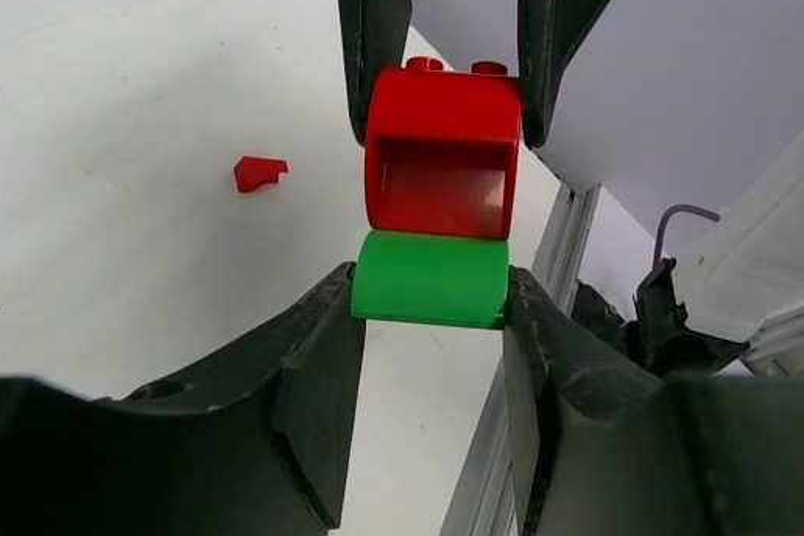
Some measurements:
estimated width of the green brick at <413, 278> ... 1.9 cm
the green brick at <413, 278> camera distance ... 12.5 cm
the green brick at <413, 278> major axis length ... 3.1 cm
